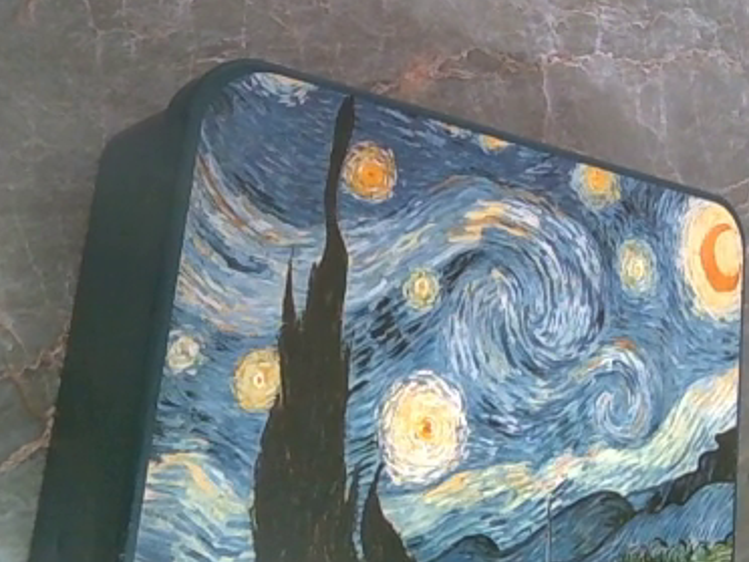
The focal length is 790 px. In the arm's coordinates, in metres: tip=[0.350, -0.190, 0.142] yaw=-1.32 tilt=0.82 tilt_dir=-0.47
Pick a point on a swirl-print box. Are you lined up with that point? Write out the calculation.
Swirl-print box: pixel (399, 391)
Where the gripper would land if lowered straight down: (184, 410)
Gap right in the picture ~ 0.046 m
Gap up in the picture ~ -0.001 m
Picture right, in the arm's axes = (cos(yaw), sin(yaw)) = (cos(-1.32), sin(-1.32)) = (0.248, -0.969)
Picture up, in the arm's axes = (-sin(yaw), cos(yaw)) = (0.969, 0.248)
Move = gap right * picture right + gap up * picture up = 0.046 * (0.248, -0.969) + (-0.001) * (0.969, 0.248) = (0.010, -0.045) m
Target = tip + move = (0.350, -0.190) + (0.010, -0.045) = (0.360, -0.235) m
Length of the move = sqrt(0.010**2 + (-0.045)**2) = 0.046 m
Lined up (within 0.02 m)? 0.046 >= 0.02, so no
